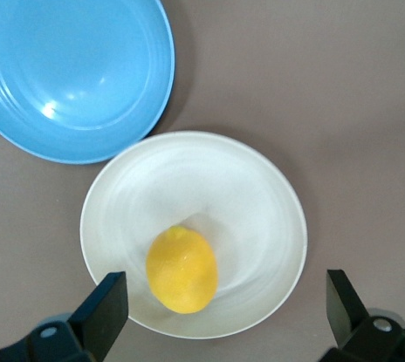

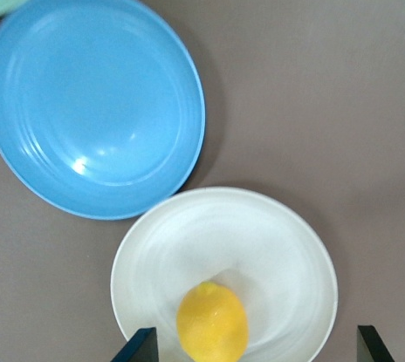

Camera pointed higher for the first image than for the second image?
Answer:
no
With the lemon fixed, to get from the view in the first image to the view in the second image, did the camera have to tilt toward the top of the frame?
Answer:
yes
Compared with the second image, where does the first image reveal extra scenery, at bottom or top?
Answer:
bottom
